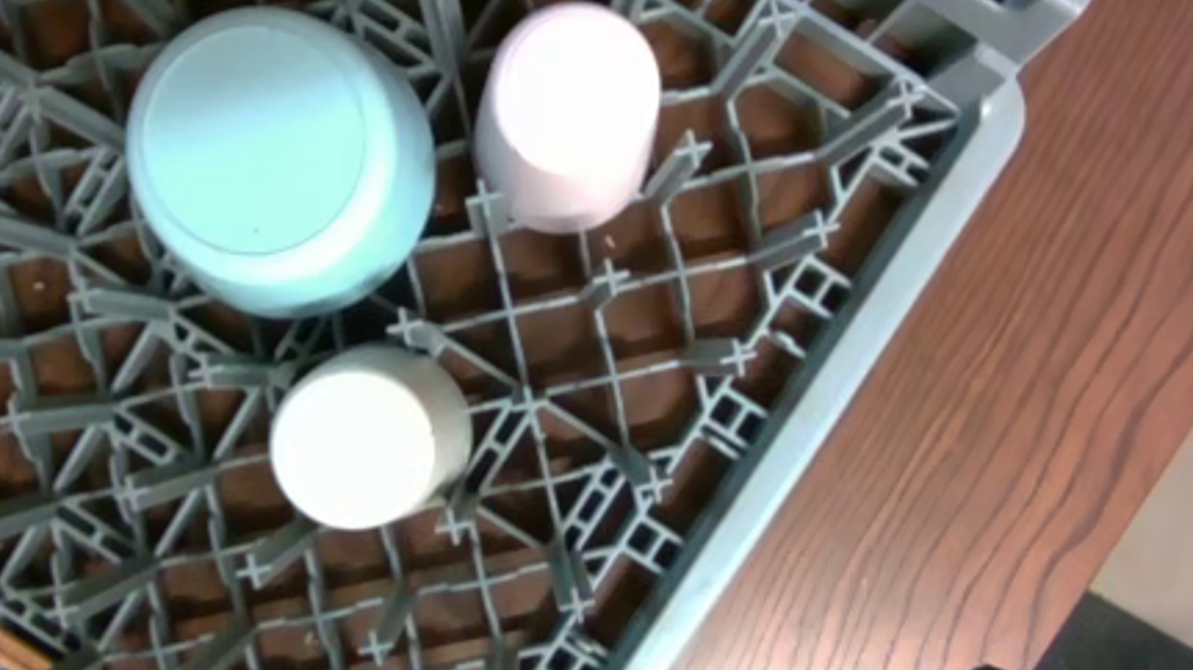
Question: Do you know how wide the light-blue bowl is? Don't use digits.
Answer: One hundred twelve millimetres

